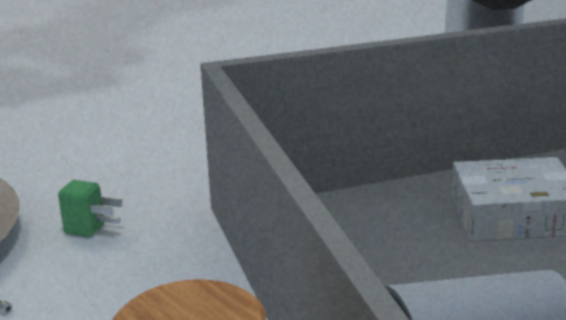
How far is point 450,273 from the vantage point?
634 mm

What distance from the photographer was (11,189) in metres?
0.740

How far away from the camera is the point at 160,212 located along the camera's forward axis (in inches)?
29.02

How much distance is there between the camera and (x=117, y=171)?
2.648 ft

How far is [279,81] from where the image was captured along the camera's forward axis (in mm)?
700

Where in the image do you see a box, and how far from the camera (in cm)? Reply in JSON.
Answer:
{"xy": [517, 199], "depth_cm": 66.1}

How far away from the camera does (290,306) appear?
53.7cm

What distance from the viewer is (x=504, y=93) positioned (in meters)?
0.764

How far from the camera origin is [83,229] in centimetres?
70.1

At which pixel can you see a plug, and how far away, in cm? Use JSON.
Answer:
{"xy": [86, 208], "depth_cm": 69.4}
